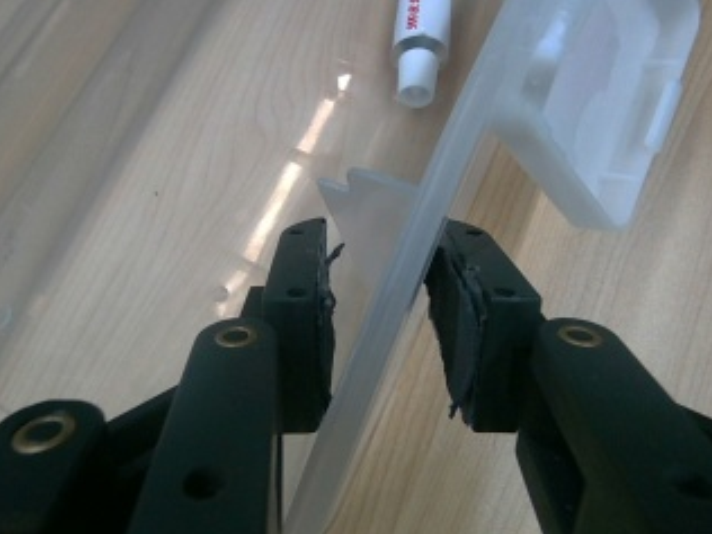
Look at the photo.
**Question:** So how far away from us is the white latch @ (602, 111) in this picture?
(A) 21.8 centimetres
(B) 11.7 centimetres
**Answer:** (B)

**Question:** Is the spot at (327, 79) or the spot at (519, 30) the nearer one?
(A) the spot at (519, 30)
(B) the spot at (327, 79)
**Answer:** (A)

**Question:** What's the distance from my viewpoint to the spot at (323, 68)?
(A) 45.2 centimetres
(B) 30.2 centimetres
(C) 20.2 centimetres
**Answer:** (C)

